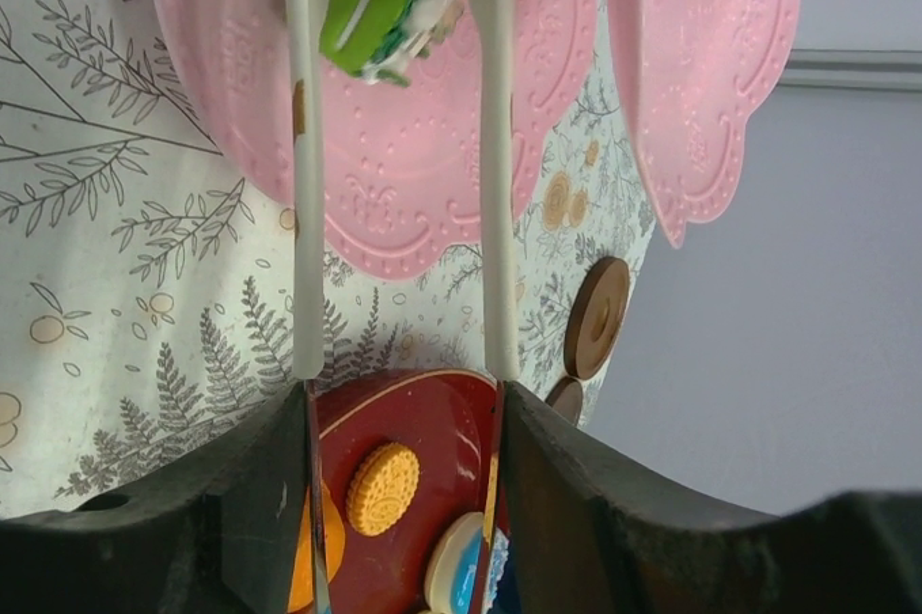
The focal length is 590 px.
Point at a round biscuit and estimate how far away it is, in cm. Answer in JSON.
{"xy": [383, 485], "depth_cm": 29.1}
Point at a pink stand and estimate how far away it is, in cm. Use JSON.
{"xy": [425, 167], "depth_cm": 25.9}
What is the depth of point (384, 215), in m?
0.242
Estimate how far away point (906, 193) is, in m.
0.532
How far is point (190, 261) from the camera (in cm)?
18.8
